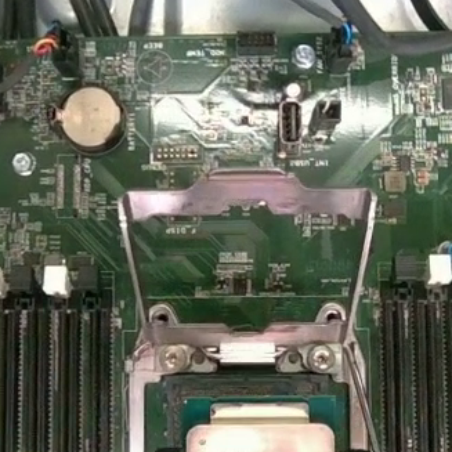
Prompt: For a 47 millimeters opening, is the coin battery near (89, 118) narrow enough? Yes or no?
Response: yes

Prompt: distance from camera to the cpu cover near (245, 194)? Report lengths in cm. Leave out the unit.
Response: 18.5

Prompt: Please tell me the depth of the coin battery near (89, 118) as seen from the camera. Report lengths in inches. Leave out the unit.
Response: 7.0

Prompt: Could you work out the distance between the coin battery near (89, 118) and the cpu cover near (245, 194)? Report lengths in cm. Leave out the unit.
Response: 5.7

